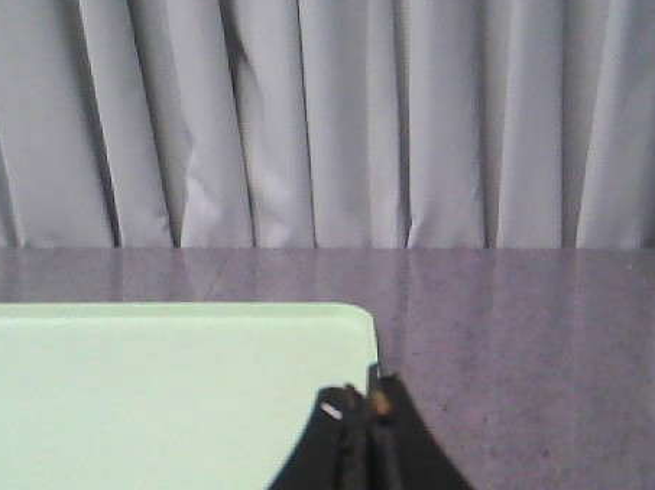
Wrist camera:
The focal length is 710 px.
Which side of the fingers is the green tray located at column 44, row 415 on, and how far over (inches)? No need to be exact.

left 7 inches

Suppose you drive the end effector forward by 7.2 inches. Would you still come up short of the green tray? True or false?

true

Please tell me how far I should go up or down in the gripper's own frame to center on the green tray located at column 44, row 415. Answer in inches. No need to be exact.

down 7 inches

